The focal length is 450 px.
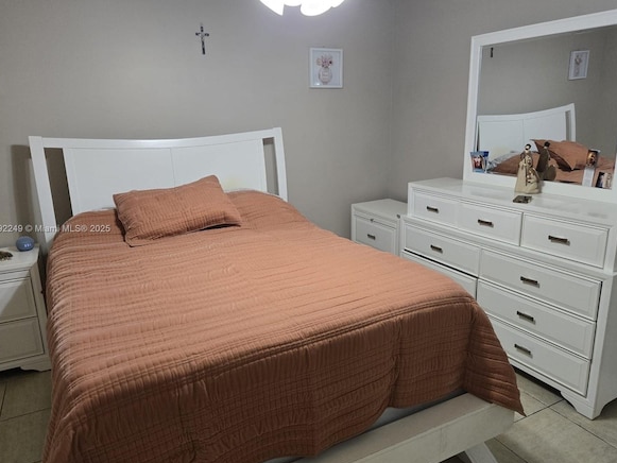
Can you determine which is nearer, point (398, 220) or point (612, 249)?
point (612, 249)

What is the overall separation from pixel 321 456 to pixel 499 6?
269cm

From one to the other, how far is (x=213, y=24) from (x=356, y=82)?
45.6 inches

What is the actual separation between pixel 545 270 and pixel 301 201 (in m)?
1.88

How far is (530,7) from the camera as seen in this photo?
8.38 feet

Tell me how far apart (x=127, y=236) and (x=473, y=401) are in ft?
6.04

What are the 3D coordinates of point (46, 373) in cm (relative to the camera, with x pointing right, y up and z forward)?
(-145, -79, 253)

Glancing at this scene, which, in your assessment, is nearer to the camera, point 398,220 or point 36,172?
point 36,172

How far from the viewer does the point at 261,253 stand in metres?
2.18

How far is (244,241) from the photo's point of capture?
2.36 metres

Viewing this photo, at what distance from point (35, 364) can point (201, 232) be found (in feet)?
3.81

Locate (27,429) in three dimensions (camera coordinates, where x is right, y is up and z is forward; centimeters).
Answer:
(-128, -90, 208)

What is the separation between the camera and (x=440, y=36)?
3187mm

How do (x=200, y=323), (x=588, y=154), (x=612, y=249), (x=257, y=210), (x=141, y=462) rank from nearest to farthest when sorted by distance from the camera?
1. (x=141, y=462)
2. (x=200, y=323)
3. (x=612, y=249)
4. (x=588, y=154)
5. (x=257, y=210)

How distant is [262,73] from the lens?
319 cm

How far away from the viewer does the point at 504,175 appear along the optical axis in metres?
2.72

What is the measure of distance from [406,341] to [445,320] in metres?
0.18

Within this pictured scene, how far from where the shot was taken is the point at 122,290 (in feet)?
5.72

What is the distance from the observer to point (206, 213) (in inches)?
101

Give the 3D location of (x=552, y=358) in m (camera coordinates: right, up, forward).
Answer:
(1.17, -0.61, 2.16)

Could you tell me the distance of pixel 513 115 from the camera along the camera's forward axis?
265 centimetres

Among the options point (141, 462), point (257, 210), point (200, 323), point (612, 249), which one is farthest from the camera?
point (257, 210)

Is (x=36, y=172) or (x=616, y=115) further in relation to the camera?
(x=36, y=172)
